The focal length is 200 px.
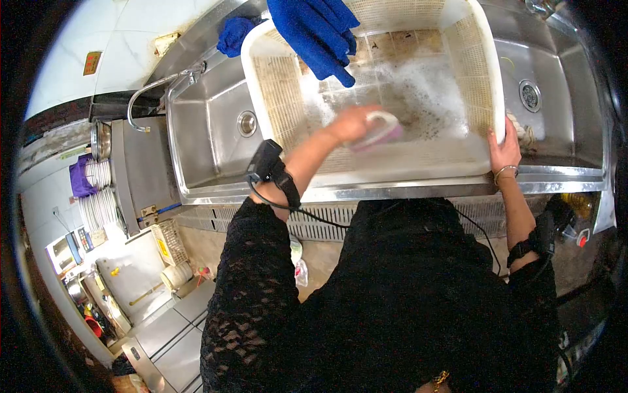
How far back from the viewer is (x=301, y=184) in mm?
330

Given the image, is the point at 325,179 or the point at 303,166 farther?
the point at 325,179

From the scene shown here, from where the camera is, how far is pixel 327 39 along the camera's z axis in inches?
8.62

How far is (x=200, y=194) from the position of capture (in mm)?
763

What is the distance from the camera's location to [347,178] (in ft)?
1.52

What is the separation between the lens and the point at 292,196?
1.026 feet

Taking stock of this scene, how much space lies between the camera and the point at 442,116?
432 millimetres

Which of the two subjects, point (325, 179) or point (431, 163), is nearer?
point (431, 163)

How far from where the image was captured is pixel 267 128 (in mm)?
463

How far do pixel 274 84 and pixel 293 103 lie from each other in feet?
0.27

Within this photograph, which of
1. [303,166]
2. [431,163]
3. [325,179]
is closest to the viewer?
[303,166]

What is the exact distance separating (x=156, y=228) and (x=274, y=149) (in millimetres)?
3536

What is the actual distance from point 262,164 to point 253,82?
0.27m

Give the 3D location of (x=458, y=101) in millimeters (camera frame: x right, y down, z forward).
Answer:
(349, -245, 402)

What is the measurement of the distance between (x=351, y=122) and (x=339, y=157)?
0.515 feet

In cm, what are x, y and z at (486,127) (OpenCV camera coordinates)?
(36.1, -15.1, 32.4)

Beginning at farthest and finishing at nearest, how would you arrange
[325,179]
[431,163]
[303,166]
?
[325,179], [431,163], [303,166]

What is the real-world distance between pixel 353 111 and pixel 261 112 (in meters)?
0.22

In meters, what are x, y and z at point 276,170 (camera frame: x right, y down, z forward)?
(-0.072, -0.036, 0.298)

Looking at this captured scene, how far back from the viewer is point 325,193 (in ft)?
1.61

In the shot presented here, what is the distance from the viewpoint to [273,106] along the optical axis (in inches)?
18.61

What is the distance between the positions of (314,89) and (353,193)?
0.34 meters
